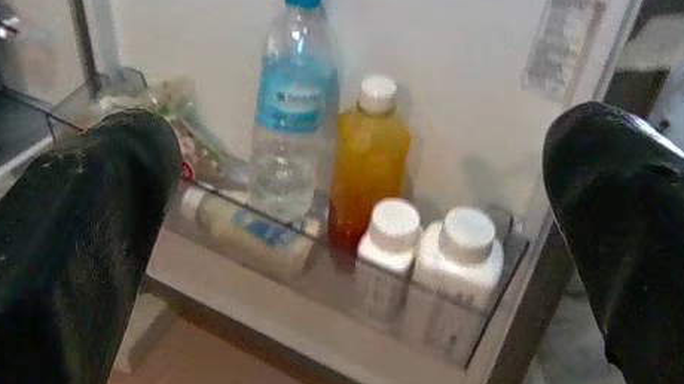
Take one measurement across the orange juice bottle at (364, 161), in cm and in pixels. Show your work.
Real size ≈ 6.2 cm
Edge pixels: (334, 159), (408, 166)
Size in pixels = sqrt((408 - 334)^2 + (166 - 159)^2) = 74 px
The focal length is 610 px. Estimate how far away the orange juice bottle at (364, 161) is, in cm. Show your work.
Distance from the camera = focal length * real size / size in pixels = 610 * 6.2 / 74 = 51.1 cm
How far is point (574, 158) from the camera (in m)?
0.094
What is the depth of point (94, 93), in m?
0.645
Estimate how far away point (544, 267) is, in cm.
53.3
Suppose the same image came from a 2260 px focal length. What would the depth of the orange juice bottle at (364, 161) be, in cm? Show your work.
Distance from the camera = focal length * real size / size in pixels = 2260 * 6.2 / 74 = 189.4 cm
